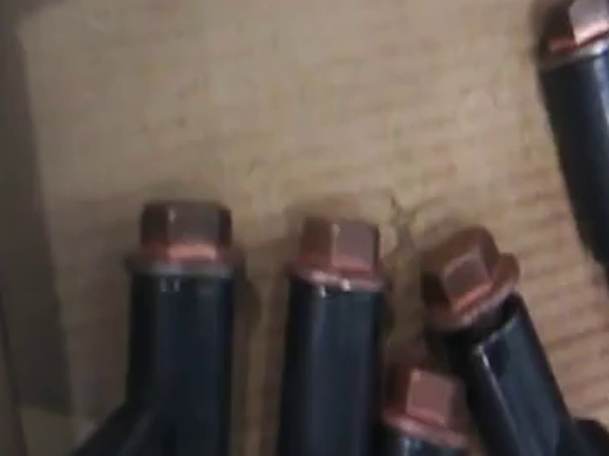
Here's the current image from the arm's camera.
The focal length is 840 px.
Relative to the camera, the cardboard box at x=314, y=77 sits at a depth of 14 cm.
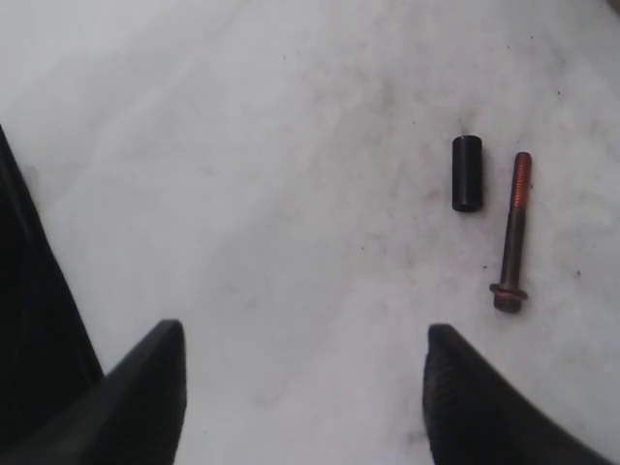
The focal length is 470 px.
Relative to the camera, the sleeve at x=467, y=173 sits at a depth of 25 cm.
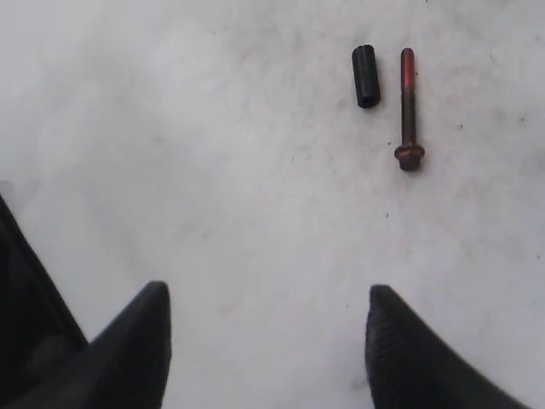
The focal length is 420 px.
Relative to the camera, the bolt at x=408, y=106 sits at a depth of 26 cm.
